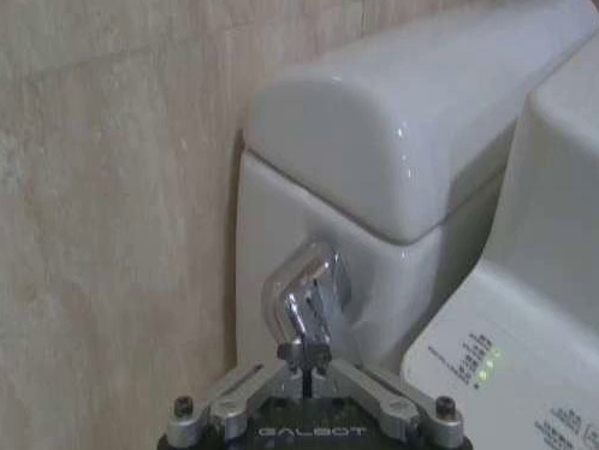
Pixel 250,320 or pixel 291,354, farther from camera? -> pixel 250,320
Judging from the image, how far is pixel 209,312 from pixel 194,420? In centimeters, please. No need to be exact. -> 24 cm
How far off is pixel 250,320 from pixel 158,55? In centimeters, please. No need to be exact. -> 18 cm
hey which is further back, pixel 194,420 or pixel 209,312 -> pixel 209,312
